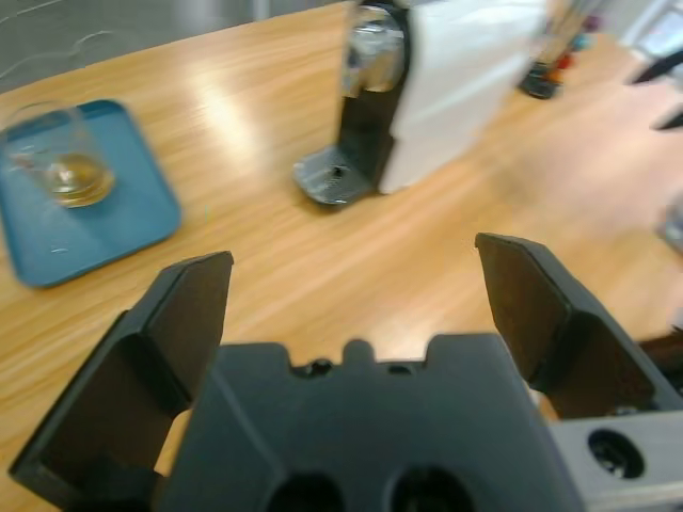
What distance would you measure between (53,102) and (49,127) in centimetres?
5.2

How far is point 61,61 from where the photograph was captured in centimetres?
144.8

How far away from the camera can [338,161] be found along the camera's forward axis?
0.416 metres

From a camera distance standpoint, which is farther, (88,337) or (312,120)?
(312,120)

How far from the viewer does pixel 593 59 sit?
2.277 ft

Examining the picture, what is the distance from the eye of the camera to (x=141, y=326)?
0.073 m

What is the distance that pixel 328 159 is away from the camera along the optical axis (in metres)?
0.414

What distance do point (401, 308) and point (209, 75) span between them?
0.453 meters

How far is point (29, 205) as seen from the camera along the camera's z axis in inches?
13.68

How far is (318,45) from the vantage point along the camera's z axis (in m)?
0.551

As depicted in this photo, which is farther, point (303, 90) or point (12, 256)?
point (303, 90)

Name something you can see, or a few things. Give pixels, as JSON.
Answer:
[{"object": "glass", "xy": [53, 155]}]

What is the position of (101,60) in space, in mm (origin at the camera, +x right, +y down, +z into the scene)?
(-1185, -1040, 1482)

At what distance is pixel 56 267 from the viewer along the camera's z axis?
1.069 feet

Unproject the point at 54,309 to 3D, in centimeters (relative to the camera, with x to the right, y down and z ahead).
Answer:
(-29.1, 3.3, 31.0)

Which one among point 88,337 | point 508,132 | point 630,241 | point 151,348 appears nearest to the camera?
point 151,348

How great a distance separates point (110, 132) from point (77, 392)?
47.8cm

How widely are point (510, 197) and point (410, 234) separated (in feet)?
0.598
